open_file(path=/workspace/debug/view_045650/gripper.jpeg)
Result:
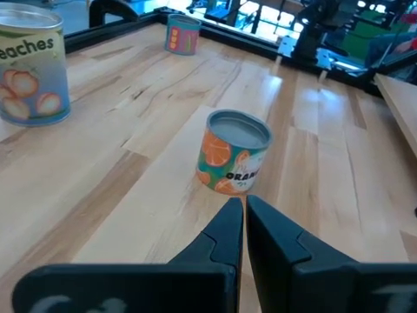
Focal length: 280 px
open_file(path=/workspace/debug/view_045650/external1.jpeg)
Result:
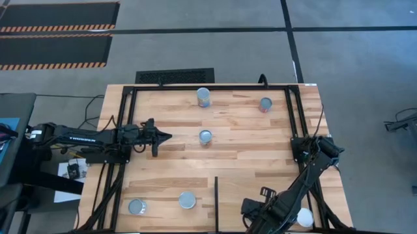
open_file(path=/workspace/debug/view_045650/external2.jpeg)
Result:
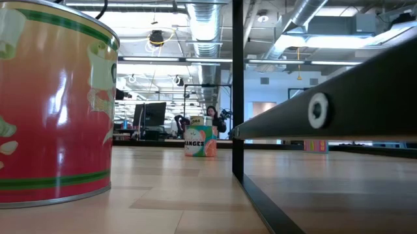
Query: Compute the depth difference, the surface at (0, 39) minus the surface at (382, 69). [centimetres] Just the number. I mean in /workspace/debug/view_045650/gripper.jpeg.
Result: -36.8
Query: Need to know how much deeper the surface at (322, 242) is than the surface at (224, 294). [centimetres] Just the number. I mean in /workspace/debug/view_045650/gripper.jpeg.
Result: 3.1
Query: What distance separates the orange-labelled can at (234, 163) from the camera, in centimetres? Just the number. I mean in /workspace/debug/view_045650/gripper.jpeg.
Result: 25.2
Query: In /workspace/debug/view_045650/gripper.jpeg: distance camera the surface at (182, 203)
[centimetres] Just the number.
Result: 25.6
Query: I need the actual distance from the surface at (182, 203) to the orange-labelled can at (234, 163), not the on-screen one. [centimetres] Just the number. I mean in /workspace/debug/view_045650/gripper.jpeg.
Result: 5.8
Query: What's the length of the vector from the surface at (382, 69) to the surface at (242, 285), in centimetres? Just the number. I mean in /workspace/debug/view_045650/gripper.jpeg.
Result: 61.1
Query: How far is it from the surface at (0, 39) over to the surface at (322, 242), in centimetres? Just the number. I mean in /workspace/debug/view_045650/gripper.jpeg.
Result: 29.1
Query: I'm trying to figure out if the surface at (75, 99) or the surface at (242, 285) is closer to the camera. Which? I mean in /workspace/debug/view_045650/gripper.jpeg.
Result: surface at (242, 285)
